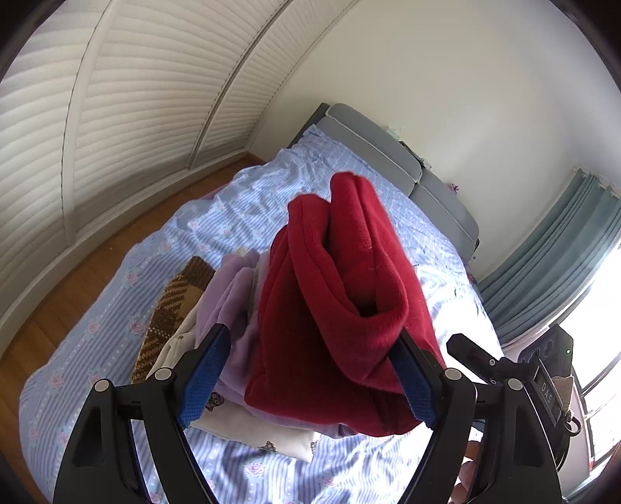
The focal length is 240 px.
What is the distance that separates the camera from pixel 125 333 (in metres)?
0.212

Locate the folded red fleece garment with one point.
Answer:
(338, 310)

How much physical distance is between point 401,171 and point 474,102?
1143 millimetres

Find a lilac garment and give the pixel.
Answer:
(233, 306)

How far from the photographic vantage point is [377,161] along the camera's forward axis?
64.12 inches

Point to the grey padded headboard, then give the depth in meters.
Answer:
[408,163], 1.684 meters

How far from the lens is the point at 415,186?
1735 millimetres

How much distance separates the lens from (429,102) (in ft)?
5.021

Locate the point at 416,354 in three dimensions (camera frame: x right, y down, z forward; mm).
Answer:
(44, 37, 84)

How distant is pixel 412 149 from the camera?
5.898 ft

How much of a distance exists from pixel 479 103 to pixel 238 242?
2.456 m

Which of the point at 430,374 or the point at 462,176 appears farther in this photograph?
the point at 462,176

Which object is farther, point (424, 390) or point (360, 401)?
point (360, 401)

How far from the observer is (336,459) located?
251 millimetres

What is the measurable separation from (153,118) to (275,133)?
141.8 centimetres

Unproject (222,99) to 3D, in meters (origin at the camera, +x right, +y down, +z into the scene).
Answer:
(-0.471, -0.914, 1.041)

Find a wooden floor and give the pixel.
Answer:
(78,279)

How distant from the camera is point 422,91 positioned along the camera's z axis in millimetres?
1487

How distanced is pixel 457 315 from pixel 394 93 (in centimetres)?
181.9

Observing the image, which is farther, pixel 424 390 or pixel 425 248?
pixel 425 248

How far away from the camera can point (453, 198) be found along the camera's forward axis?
5.808ft
